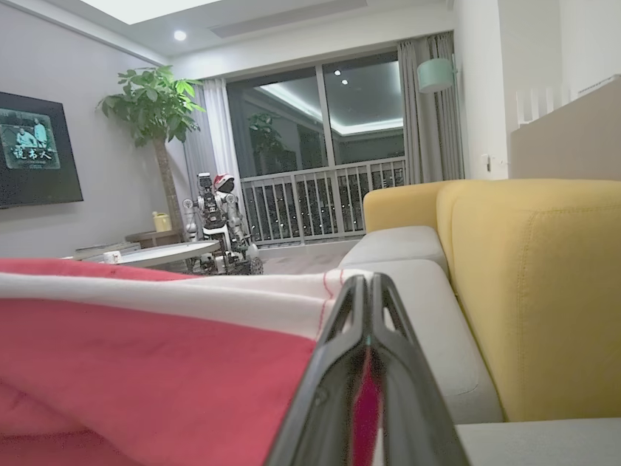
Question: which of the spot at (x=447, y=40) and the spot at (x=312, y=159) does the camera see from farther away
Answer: the spot at (x=312, y=159)

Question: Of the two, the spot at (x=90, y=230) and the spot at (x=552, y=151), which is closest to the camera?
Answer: the spot at (x=552, y=151)

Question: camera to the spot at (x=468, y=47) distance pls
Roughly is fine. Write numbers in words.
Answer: two hundred forty-nine centimetres

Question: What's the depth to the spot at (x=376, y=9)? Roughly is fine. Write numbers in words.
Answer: three hundred twenty-two centimetres

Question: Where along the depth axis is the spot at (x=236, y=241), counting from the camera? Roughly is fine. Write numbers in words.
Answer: three hundred twenty-eight centimetres

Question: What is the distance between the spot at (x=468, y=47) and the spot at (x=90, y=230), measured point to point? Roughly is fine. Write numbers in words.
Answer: three hundred fourteen centimetres

